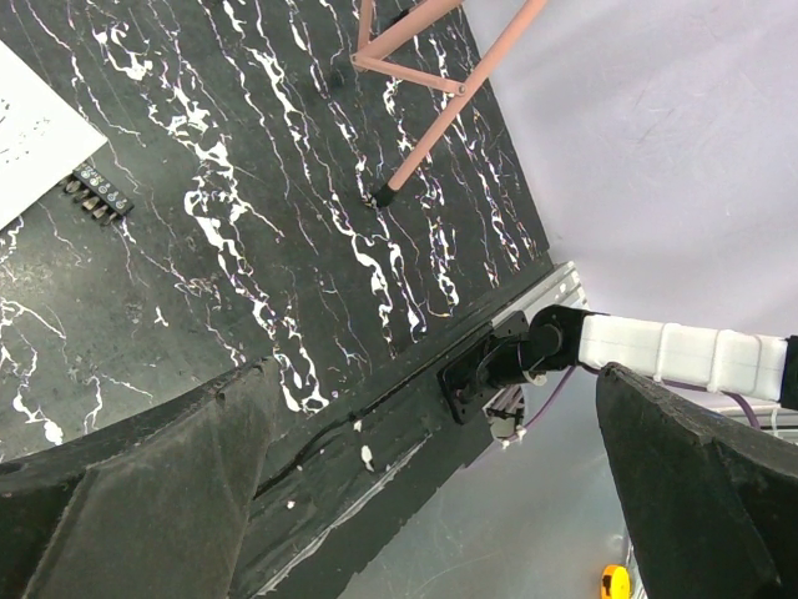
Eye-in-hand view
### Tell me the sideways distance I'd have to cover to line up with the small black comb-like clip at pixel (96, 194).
24.1 centimetres left, approximately.

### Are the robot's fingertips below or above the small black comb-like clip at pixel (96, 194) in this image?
In the image, the robot's fingertips are below the small black comb-like clip at pixel (96, 194).

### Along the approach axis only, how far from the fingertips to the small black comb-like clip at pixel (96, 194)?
About 21.7 centimetres along the axis.

